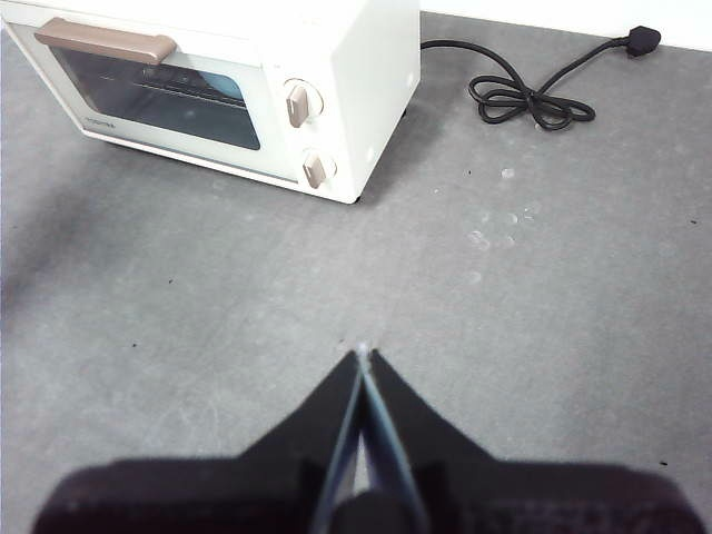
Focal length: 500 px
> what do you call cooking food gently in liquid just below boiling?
simmering
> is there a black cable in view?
yes, there's a black cable lying on the grey surface.
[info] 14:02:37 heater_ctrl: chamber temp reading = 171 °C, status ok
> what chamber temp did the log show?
171 °C
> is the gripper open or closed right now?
closed, tips together
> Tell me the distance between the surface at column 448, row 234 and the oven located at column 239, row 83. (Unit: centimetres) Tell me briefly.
About 24.5 cm.
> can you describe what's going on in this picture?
a white toaster oven with a brownish handle and knobs sits on a grey surface at the upper left. a black power cord lies loosely looped to its right, ending in a plug. dark gripper fingers point up from the bottom of the view, with mostly empty surface in front of them.
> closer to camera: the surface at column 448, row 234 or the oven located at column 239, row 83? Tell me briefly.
Going with the oven located at column 239, row 83.
